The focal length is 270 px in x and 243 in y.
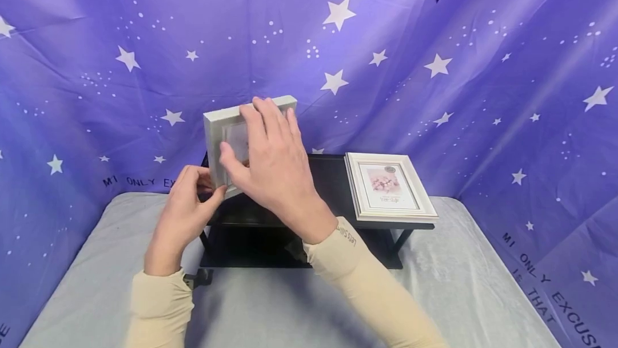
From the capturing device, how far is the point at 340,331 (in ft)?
1.682

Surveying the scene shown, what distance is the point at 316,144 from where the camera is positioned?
0.632m

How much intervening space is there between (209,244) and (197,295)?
0.130 meters

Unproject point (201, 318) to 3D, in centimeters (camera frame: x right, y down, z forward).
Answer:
(-21.0, 31.2, 50.8)

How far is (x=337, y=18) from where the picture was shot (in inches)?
18.19

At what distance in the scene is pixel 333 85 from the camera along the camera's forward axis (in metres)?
0.502

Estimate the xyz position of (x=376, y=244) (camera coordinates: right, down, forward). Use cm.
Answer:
(16.7, 19.3, 66.3)

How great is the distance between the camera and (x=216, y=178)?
0.425 meters

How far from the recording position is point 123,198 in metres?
0.718

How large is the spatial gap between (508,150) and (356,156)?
378mm

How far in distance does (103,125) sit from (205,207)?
0.388 meters

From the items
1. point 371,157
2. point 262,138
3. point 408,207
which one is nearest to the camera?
point 262,138

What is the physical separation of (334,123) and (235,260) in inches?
16.44

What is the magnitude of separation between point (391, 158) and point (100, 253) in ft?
2.306

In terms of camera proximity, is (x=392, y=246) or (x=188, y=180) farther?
(x=392, y=246)

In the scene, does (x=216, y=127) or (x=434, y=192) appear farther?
(x=434, y=192)

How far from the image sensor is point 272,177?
32.5 cm

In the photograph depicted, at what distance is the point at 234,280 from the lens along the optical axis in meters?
0.572

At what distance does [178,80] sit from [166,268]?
1.227ft

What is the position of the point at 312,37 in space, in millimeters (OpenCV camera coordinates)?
(7, -274, 487)

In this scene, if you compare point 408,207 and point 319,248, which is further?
point 408,207

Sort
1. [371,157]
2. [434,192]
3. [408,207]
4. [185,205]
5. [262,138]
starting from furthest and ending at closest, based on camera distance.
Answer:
[434,192], [371,157], [408,207], [185,205], [262,138]

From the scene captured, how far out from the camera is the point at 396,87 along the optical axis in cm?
59.0
